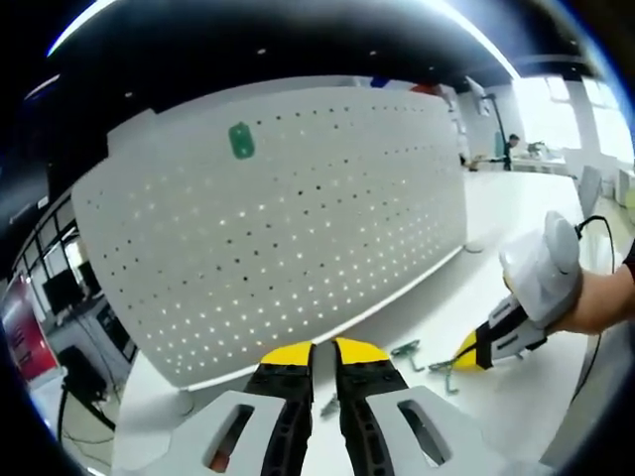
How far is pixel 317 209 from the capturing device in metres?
0.28

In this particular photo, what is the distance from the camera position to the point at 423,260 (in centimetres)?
38.5

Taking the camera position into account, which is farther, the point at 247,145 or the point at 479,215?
the point at 479,215

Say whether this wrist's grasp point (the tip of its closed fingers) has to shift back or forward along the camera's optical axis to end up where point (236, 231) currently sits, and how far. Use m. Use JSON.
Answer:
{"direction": "forward", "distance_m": 0.115}

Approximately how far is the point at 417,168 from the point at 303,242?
24.5 cm

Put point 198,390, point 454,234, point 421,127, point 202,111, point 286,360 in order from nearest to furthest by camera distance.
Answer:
point 286,360 < point 202,111 < point 198,390 < point 421,127 < point 454,234

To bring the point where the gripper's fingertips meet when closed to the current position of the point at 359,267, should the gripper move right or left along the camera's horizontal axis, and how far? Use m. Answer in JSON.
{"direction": "right", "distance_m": 0.062}

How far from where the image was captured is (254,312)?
0.878 ft

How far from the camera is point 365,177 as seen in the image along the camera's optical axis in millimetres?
295

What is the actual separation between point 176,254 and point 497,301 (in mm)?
481

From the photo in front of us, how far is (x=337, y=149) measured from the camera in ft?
0.88

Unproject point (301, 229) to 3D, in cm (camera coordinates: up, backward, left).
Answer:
(1.7, -27.2, 2.6)

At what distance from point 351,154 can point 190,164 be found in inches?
8.44

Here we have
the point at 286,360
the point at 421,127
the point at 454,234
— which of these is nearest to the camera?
the point at 286,360

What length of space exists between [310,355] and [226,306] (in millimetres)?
201

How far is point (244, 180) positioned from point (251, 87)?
9.769ft

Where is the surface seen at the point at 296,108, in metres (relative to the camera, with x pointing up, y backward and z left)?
(0.175, -0.234, 0.032)

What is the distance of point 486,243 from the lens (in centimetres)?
41.9

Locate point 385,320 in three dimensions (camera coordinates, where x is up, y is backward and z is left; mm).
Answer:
(-130, -324, -107)

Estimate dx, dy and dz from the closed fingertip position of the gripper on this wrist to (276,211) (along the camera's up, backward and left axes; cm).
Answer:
(8.8, -13.0, 5.3)

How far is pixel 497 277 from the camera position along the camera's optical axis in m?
0.30

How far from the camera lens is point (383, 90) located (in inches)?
10.96

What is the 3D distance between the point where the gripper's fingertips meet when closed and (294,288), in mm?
164

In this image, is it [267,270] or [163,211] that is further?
[267,270]

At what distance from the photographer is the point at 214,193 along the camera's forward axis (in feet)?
0.72

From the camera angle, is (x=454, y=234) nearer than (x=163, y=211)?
No

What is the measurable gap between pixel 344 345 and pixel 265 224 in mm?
191
